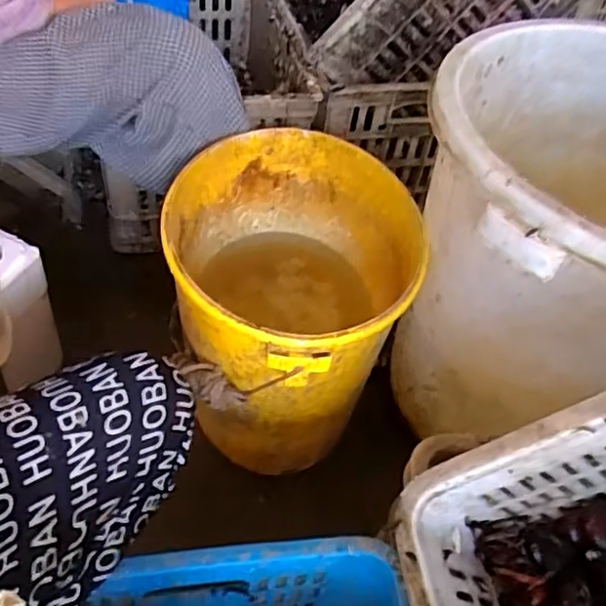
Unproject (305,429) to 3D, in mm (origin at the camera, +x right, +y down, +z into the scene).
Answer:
(3, 152, 760)

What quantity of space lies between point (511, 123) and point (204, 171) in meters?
0.391

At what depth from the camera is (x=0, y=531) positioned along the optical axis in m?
0.422

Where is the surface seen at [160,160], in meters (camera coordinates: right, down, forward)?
(-0.190, -0.189, 0.833)

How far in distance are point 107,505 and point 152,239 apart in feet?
2.211

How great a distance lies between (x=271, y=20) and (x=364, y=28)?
190mm

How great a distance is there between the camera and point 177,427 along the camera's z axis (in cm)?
51.8

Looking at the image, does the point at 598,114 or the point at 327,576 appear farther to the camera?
the point at 598,114

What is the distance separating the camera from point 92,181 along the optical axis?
1182 millimetres

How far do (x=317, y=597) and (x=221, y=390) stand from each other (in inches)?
8.86

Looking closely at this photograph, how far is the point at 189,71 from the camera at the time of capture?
0.721 metres

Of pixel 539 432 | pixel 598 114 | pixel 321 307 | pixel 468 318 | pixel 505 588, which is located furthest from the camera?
pixel 321 307

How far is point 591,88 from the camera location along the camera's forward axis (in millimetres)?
787

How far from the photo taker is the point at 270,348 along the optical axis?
0.610m

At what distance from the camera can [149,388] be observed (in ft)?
1.667

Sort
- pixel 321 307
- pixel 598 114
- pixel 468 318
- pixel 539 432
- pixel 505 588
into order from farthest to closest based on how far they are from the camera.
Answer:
pixel 321 307, pixel 598 114, pixel 468 318, pixel 505 588, pixel 539 432

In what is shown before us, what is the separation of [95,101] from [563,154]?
0.600 metres

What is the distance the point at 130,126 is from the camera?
0.779 meters

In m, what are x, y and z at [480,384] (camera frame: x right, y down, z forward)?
(0.198, 0.091, 0.716)

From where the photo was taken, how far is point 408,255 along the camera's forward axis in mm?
796

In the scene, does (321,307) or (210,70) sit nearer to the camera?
(210,70)

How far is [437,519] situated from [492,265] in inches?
9.78

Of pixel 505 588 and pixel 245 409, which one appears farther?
pixel 245 409
